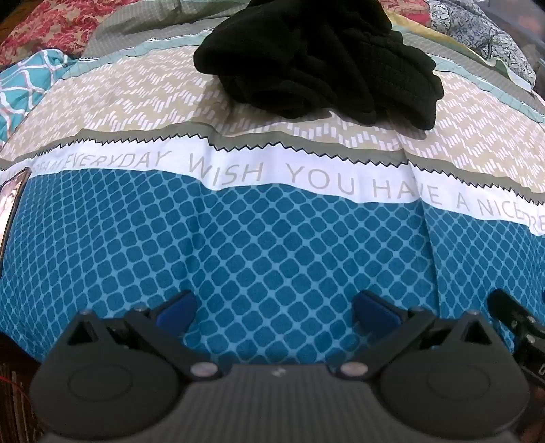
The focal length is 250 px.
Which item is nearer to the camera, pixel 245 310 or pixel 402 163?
pixel 245 310

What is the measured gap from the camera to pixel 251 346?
0.412 ft

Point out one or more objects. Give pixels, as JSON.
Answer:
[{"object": "phone", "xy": [12, 204]}]

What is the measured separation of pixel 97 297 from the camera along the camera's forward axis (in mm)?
127

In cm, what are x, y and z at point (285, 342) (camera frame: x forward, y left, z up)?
(12.7, -0.4, -5.7)

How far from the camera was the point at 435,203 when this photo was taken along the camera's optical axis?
0.175m

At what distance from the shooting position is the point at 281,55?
0.161 metres

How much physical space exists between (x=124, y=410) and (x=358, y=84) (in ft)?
0.842

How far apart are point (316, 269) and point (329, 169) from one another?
3.34 inches

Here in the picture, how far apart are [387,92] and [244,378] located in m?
0.240

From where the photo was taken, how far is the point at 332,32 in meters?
0.172

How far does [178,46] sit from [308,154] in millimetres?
373

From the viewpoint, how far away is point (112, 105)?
236 millimetres

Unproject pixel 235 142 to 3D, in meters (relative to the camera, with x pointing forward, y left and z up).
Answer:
(0.201, 0.036, 0.077)

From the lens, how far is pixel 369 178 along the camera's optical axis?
7.43 inches

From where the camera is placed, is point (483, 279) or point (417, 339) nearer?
point (417, 339)

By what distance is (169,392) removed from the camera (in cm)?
4.8

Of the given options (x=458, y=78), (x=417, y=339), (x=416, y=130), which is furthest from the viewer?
(x=458, y=78)
